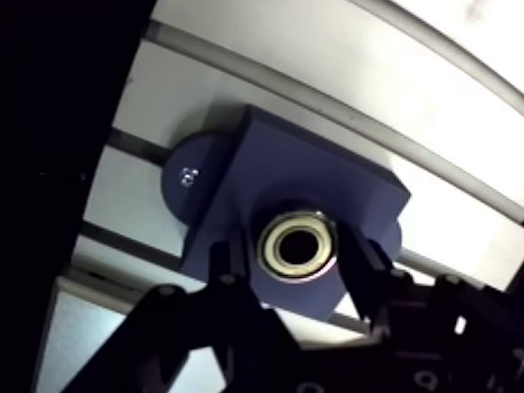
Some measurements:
- how wide the shiny round bearing is? Give it in cm. Return JSON.
- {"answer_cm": 3.1}
- How far is the shiny round bearing from where the picture was taken? Give it in cm. Return JSON.
- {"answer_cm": 17.6}
